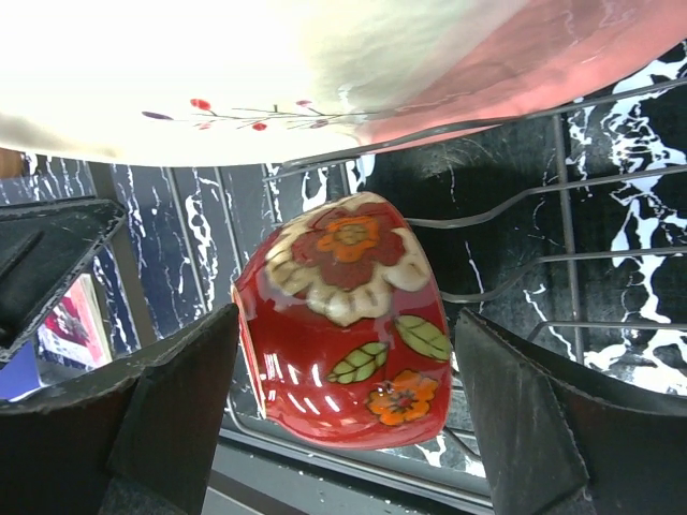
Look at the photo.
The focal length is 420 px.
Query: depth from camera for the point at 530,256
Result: 0.209 m
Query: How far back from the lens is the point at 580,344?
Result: 0.206 m
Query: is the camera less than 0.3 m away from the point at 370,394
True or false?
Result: true
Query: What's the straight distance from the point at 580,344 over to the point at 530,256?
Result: 0.049 m
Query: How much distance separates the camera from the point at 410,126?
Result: 0.196 m
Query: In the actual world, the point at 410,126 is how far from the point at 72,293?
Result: 0.496 m
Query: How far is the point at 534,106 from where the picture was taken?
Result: 0.174 m
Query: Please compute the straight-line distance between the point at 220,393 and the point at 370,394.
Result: 0.050 m
